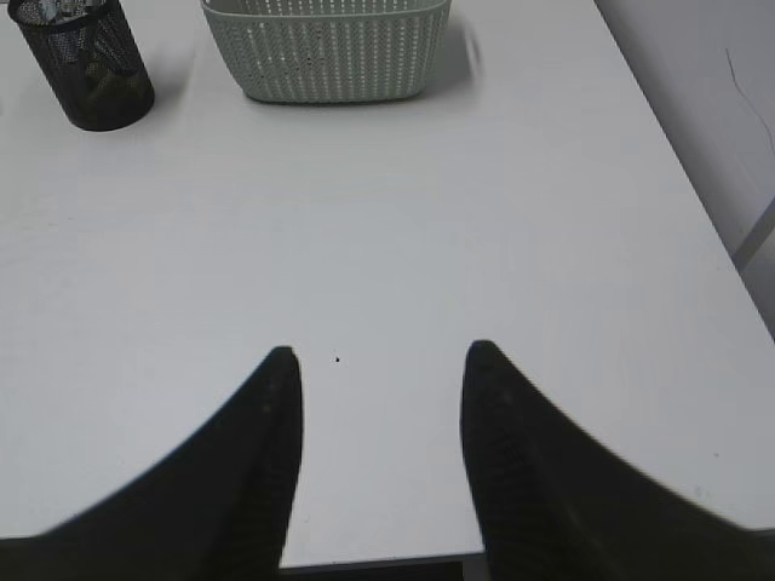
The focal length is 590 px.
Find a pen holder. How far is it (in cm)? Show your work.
Pixel: (91, 67)
Edges: (45, 77), (129, 29)
Size in the image = sqrt((129 - 45)^2 + (77 - 29)^2) = 97 px
True size: about 7.7 cm
Distance from the camera = focal length * true size / size in the image = 590 * 7.7 / 97 = 46.8 cm
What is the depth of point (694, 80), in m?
0.50
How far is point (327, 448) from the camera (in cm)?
34.0
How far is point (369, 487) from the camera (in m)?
0.33
